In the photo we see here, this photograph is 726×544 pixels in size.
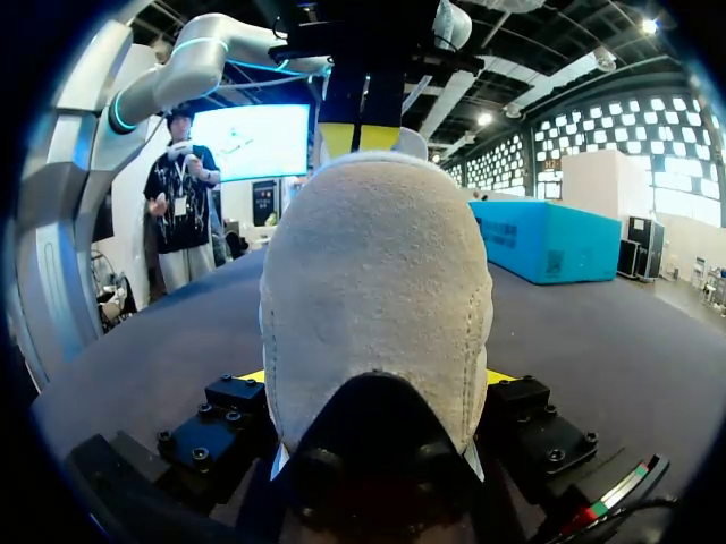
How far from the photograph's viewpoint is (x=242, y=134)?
4.643 feet

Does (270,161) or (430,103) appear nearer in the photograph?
(270,161)

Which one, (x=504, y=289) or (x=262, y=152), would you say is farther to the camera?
(x=262, y=152)

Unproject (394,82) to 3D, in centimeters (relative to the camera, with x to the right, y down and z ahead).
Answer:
(0.9, -11.1, 10.1)

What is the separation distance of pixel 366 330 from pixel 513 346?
0.607 feet

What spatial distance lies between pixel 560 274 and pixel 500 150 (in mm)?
7502

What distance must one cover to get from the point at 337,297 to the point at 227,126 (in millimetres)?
2152

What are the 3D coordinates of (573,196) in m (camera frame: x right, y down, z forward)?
(4.467, -1.884, 3.887)

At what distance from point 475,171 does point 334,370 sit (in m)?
7.826

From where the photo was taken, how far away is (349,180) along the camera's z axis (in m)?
0.055

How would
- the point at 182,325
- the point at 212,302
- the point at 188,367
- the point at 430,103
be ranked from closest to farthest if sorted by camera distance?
the point at 188,367 → the point at 182,325 → the point at 212,302 → the point at 430,103

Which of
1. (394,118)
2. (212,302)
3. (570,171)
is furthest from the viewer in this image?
(570,171)

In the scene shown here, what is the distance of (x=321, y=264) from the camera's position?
0.183 feet

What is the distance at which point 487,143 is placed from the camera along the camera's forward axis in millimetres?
6093

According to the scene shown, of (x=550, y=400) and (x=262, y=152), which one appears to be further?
(x=262, y=152)

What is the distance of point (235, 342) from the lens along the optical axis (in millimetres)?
189

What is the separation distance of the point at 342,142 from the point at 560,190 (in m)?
6.417

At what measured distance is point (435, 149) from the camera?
643.8 centimetres

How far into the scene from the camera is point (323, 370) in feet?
0.177

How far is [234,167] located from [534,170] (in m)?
6.661

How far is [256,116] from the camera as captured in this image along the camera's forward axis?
1.403 m

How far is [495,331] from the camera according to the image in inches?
8.37

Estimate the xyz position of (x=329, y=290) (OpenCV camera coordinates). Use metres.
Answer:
(-0.012, 0.003, 0.055)
